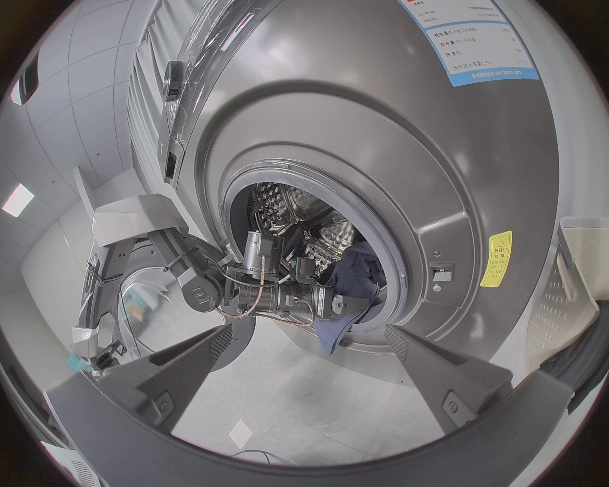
the point at (178, 171) camera range - 27 cm
depth at the point at (182, 285) - 18 cm
shallower of the point at (433, 244) and the point at (241, 223) - the point at (433, 244)
estimated depth of the point at (302, 101) - 10 cm
